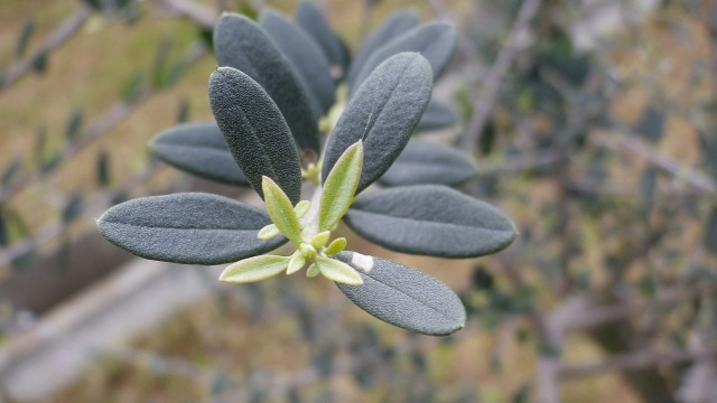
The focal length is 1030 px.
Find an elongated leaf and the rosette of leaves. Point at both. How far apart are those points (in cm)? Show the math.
Elongated leaf: at (187, 228), depth ≈ 21.4 cm
Rosette of leaves: at (340, 180), depth ≈ 21.5 cm
Difference in the image plane ≈ 3.3 cm
Depth difference = 21.5 - 21.4 = 0.1 cm
Total distance = √(difference in the image plane² + depth difference²) = √(3.3² + 0.1²) = 3.3 cm
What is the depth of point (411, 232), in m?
0.242
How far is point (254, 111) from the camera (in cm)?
21.2
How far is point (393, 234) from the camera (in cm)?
24.2
